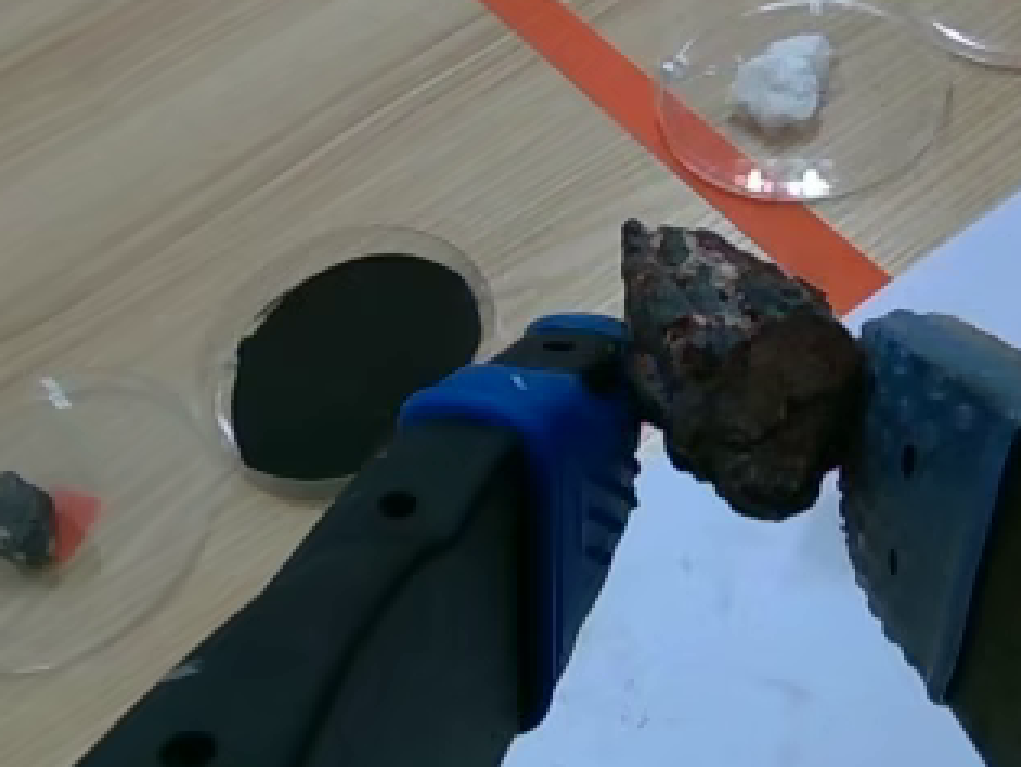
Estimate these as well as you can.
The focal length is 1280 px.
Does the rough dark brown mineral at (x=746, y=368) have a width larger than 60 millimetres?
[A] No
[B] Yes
A
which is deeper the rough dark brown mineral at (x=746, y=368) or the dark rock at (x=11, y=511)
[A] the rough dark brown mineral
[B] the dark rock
B
